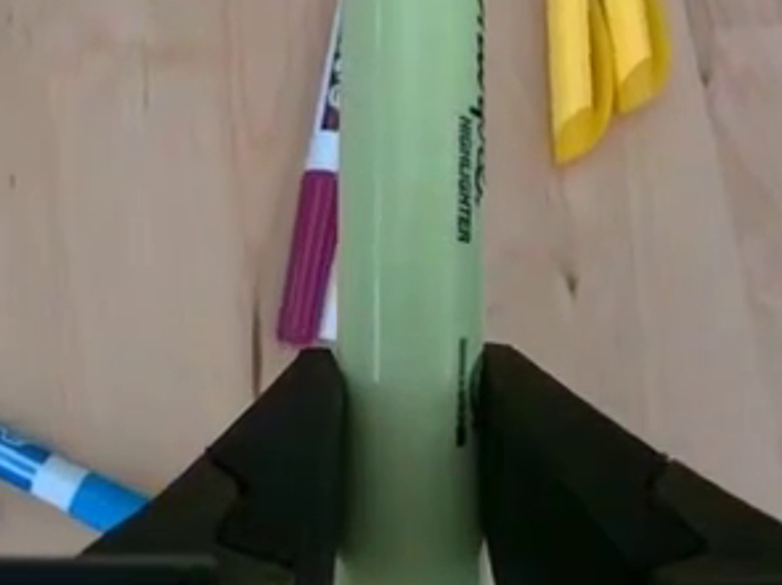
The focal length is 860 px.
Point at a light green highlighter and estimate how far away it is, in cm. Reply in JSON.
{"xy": [409, 342], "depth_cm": 9.5}
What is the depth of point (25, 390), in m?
0.225
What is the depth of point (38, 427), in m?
0.223
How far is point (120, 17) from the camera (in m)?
0.249
